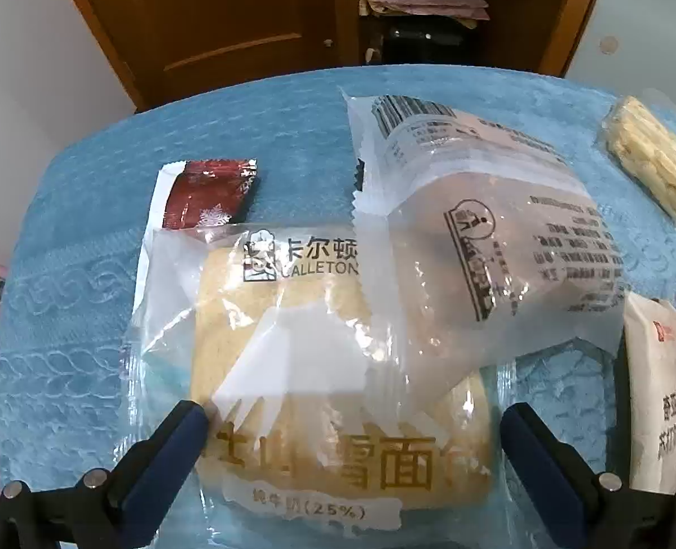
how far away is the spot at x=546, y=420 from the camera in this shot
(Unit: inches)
approx. 4.1 in
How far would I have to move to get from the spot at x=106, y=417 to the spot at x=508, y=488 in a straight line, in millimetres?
approx. 163 mm
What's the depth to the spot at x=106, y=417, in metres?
approx. 0.116 m
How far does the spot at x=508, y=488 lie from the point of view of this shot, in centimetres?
approx. 9.4 cm
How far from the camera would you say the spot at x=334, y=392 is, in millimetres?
approx. 93 mm
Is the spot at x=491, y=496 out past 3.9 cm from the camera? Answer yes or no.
yes
